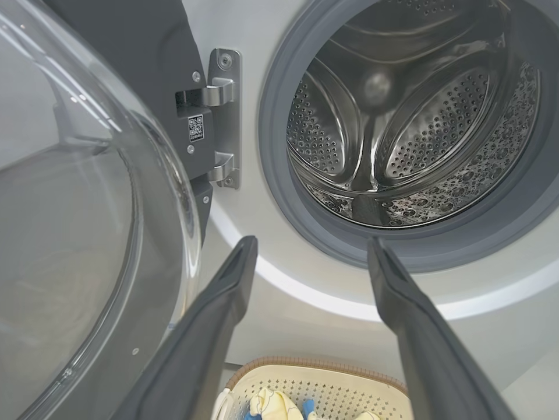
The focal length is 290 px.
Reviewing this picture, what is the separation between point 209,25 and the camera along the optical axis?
23.1 cm

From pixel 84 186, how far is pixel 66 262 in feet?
0.15

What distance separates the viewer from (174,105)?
20.5 cm

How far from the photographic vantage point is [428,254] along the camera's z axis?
1.088 feet

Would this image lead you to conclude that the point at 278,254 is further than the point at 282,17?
Yes

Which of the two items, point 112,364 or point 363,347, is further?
point 363,347

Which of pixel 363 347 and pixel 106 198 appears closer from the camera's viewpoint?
pixel 106 198

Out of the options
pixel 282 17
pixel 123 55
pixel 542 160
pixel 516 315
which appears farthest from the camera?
pixel 516 315

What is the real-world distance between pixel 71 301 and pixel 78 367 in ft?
0.18

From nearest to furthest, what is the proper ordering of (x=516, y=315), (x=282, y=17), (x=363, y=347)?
(x=282, y=17)
(x=516, y=315)
(x=363, y=347)

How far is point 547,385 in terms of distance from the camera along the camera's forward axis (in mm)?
524

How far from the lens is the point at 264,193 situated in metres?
0.32

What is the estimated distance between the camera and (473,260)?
0.32 metres

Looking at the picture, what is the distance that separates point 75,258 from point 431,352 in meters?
0.20

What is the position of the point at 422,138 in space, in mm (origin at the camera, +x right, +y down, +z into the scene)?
(297, -148, 564)

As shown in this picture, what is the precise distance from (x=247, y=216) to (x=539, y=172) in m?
0.32

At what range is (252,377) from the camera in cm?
41.3

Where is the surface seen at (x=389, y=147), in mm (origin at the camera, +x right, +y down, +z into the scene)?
(243, -136, 609)

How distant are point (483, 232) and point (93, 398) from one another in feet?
1.32

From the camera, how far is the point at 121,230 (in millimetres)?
200

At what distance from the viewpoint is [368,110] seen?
1.936ft

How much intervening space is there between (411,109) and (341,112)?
5.62 inches

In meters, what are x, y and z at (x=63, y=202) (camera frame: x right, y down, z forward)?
(-0.115, -0.004, 0.163)
